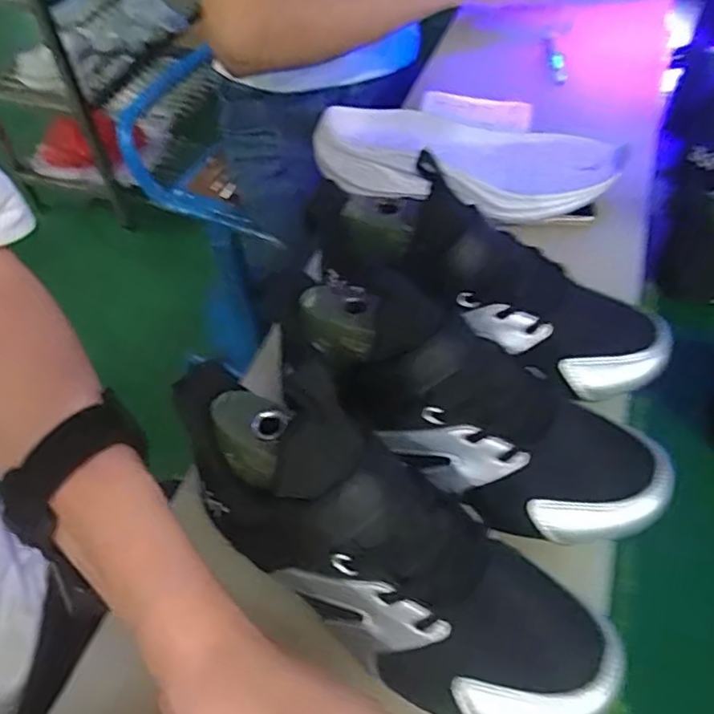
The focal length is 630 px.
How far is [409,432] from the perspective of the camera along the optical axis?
0.331 m

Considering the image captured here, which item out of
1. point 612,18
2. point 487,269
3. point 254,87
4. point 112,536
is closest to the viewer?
point 112,536

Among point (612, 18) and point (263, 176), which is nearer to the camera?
point (612, 18)

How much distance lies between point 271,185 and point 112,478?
2.220ft

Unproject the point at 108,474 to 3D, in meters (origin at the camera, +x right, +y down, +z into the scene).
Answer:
(-0.101, 0.048, 0.259)

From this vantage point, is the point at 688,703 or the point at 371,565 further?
the point at 688,703

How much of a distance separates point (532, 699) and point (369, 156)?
14.64 inches

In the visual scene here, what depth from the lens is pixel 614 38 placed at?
26.67 inches

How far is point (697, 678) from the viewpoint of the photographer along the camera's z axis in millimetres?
346

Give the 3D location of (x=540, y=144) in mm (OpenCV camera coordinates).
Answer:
(150, -175, 521)

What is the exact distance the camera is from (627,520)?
0.313 m

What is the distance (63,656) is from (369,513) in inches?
9.28

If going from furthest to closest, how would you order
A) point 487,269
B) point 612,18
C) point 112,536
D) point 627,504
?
point 612,18, point 487,269, point 627,504, point 112,536

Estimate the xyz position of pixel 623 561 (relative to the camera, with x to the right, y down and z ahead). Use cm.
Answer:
(15.7, 12.1, 37.4)

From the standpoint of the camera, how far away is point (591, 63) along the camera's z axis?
2.223ft

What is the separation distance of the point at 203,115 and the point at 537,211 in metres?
1.472

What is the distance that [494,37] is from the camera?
692 millimetres

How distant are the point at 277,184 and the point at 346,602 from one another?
2.247 ft

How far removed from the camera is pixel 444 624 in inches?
10.50

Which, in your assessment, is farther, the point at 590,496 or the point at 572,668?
the point at 590,496

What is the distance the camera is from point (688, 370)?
458 millimetres

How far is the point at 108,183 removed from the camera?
159.4 centimetres

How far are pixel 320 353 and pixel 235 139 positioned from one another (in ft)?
2.012
